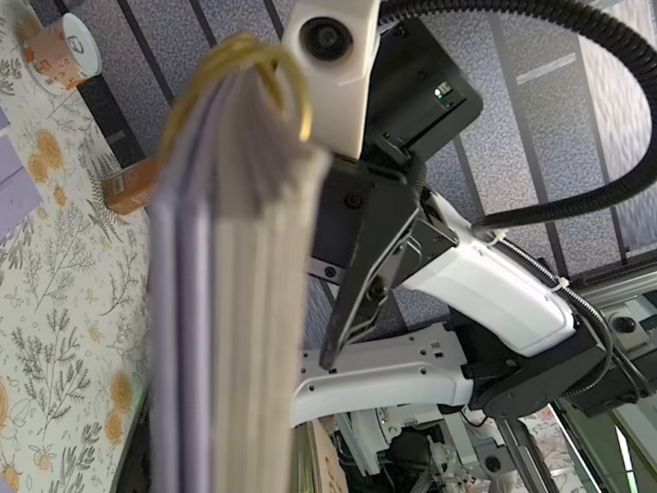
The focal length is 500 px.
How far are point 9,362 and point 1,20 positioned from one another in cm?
36.9

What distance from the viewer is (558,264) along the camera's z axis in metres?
0.880

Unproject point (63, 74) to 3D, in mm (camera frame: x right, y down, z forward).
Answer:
(-314, -192, 534)

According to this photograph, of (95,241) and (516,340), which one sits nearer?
(516,340)

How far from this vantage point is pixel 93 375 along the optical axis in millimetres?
487

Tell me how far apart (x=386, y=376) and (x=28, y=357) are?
1.114 feet

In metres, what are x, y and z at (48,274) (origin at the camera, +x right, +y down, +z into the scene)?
(-0.277, 0.028, 0.459)

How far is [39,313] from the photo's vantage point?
43.3 centimetres

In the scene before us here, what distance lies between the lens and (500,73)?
2.400 ft

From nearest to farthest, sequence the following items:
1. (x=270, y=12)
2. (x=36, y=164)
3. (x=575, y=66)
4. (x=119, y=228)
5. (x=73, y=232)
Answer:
(x=36, y=164), (x=73, y=232), (x=119, y=228), (x=270, y=12), (x=575, y=66)

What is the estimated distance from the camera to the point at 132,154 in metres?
0.737

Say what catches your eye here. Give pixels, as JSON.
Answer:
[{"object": "calendar", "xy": [224, 368]}]

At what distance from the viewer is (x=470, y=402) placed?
55.5 cm

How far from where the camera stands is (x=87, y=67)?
0.545 meters

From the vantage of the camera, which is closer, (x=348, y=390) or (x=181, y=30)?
(x=348, y=390)

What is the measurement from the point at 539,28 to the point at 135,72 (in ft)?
1.786

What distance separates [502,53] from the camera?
0.719m

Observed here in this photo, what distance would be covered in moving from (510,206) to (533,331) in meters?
0.359
